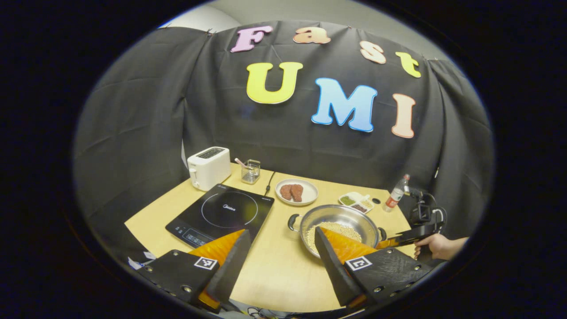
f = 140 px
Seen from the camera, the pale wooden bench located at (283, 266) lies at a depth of 30 centimetres.
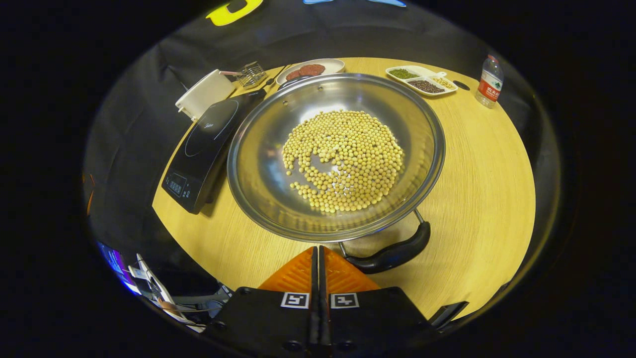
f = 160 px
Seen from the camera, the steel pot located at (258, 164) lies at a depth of 22 centimetres.
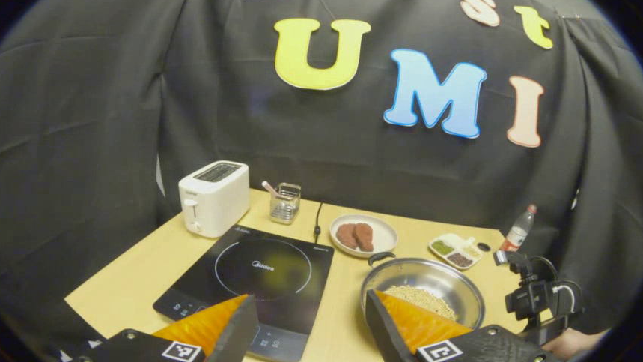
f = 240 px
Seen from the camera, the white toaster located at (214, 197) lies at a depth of 56 centimetres.
